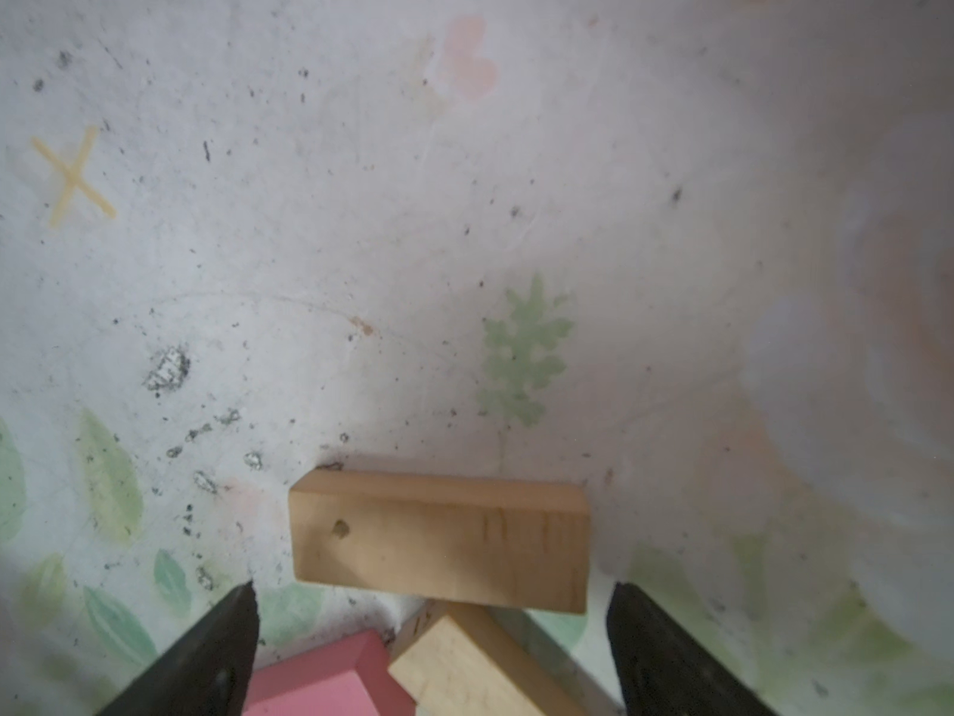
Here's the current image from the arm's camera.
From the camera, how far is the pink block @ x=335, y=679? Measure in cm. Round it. 11
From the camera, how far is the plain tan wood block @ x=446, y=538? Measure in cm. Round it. 10
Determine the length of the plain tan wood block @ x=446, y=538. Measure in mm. 75
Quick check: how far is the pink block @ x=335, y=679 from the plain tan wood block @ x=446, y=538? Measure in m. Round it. 0.05
